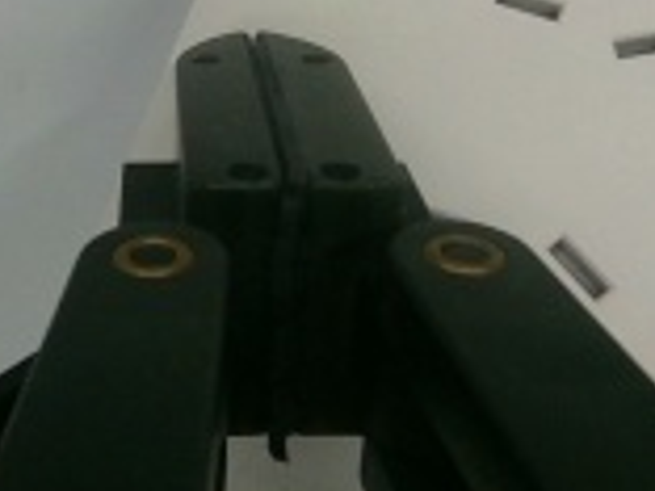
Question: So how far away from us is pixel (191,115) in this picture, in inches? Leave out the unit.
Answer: 3.5

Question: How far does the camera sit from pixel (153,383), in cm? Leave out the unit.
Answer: 6.1

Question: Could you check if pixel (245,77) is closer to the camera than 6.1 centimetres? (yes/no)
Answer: No.

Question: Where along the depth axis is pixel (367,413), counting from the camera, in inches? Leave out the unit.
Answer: 3.4

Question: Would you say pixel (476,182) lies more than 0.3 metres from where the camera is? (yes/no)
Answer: No.

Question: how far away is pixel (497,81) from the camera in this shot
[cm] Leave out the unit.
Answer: 11.6

